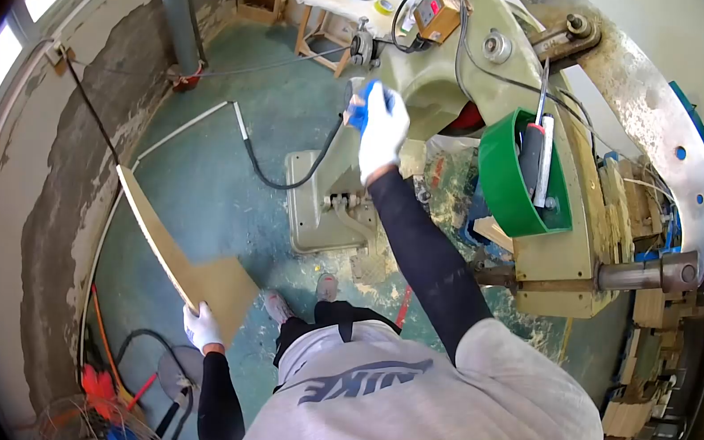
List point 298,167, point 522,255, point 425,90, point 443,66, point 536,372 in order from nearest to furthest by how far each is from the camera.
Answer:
point 536,372, point 522,255, point 443,66, point 425,90, point 298,167

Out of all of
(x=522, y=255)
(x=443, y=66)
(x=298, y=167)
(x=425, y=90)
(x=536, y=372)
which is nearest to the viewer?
(x=536, y=372)

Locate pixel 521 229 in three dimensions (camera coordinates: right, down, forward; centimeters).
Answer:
(17.8, 1.0, 24.7)

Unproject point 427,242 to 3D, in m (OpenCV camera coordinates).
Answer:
(0.100, 0.030, 0.354)

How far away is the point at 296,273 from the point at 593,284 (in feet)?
4.404

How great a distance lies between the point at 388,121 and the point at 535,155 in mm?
202

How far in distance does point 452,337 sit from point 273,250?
1164 mm

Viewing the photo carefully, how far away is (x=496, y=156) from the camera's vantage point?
255 millimetres

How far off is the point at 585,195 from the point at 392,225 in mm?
258

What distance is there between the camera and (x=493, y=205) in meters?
0.265

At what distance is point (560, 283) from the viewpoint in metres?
0.261

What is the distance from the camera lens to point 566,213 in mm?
239

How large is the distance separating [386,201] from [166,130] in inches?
60.98

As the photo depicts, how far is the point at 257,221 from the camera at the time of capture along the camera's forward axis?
1.353 meters

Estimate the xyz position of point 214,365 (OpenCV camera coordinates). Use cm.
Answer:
(-28.9, 29.5, 45.0)

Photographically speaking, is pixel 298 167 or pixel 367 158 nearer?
pixel 367 158

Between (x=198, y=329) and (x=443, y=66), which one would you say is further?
(x=198, y=329)

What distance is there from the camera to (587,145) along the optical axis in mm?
251

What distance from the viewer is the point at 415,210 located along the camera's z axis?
14.27 inches

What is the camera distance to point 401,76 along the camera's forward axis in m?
0.534

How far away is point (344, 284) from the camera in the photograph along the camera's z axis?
146.0cm

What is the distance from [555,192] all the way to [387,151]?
22.7cm
